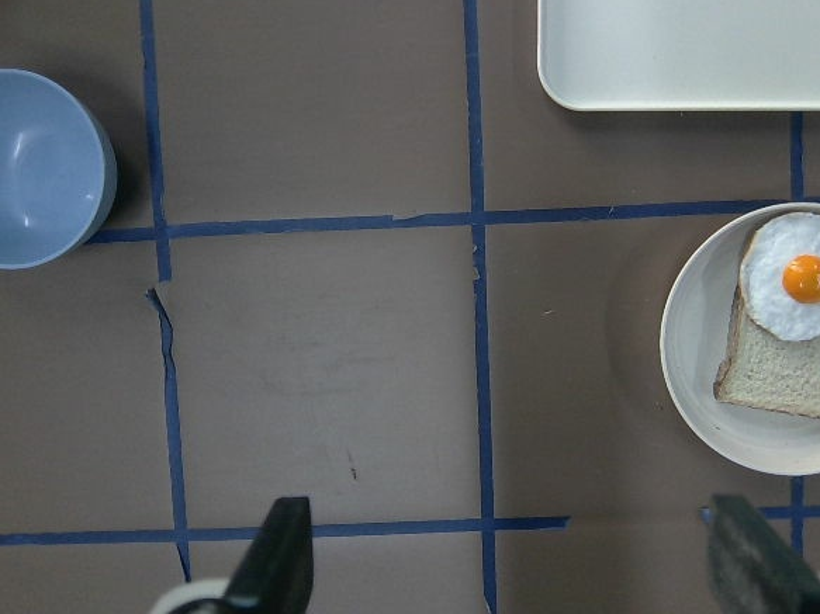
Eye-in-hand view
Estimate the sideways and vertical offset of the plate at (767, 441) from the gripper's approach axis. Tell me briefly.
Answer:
The gripper should go 8.8 inches right and 4.0 inches down.
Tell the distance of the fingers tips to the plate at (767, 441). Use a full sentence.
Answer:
Measured at the fingertips, my distance to the plate at (767, 441) is 15.9 inches.
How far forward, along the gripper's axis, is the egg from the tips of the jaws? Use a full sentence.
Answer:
The forward distance from the fingertips along the gripper's axis to the egg is 11.9 inches.
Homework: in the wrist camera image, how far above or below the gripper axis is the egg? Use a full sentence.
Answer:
The gripper's vertical error to the egg, expressed in its own frame, is 1.3 inches up.
